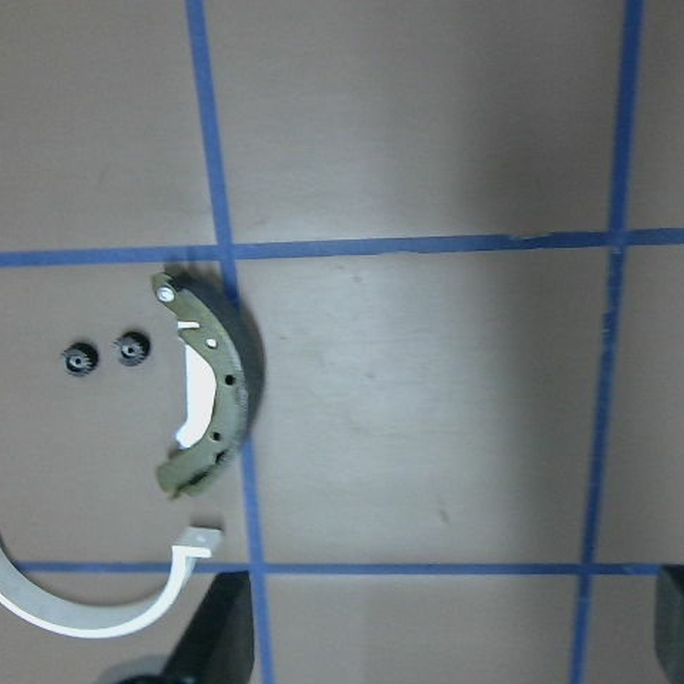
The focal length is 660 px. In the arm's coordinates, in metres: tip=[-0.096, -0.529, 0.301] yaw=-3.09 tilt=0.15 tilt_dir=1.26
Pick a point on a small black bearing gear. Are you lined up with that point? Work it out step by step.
Small black bearing gear: pixel (133, 348)
Going straight down, the gripper lands at: (442, 316)
Gap right in the picture ≈ -0.218 m
Gap up in the picture ≈ -0.020 m
Picture right, in the arm's axes = (cos(yaw), sin(yaw)) = (cos(-3.09), sin(-3.09)) = (-0.999, -0.052)
Picture up, in the arm's axes = (-sin(yaw), cos(yaw)) = (0.052, -0.999)
Move = gap right * picture right + gap up * picture up = -0.218 * (-0.999, -0.052) + (-0.020) * (0.052, -0.999) = (0.217, 0.031) m
Target = tip + move = (-0.096, -0.529) + (0.217, 0.031) = (0.121, -0.498) m
Length of the move = sqrt(0.217^2 + 0.031^2) = 0.219 m
Lined up (within 0.02 m)? 0.219 >= 0.02, so no
